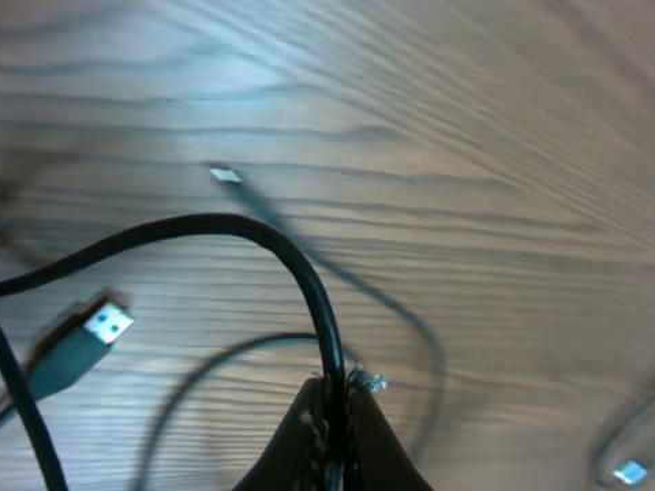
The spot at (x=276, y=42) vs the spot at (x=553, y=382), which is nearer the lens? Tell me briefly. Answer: Going with the spot at (x=276, y=42).
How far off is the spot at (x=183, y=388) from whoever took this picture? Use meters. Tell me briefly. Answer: Depth: 0.201 m.
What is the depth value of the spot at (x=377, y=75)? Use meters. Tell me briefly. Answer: Somewhere near 0.184 m.
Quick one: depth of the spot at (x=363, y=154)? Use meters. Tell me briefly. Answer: About 0.195 m.
